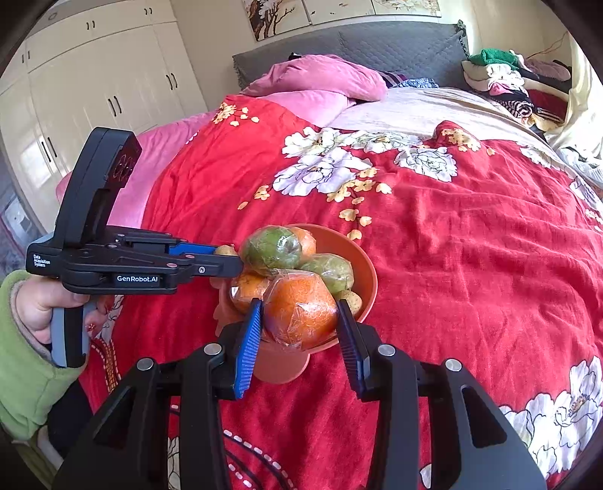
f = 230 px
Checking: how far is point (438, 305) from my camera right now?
approx. 0.147 m

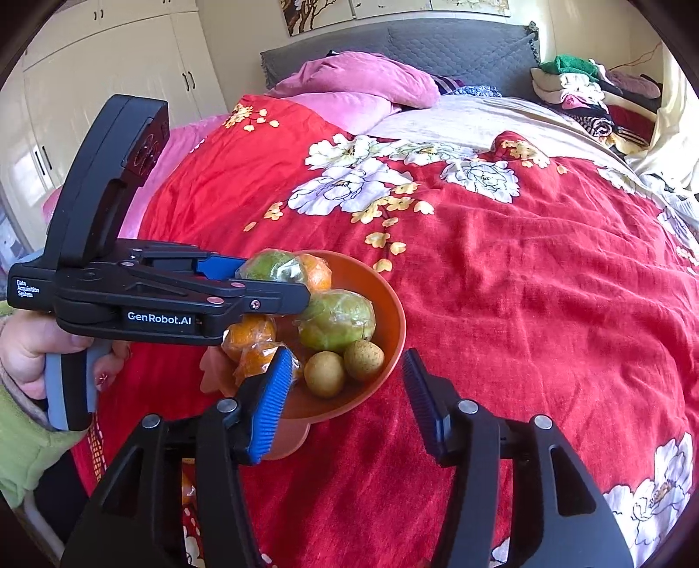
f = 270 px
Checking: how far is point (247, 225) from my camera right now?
approx. 0.307 m

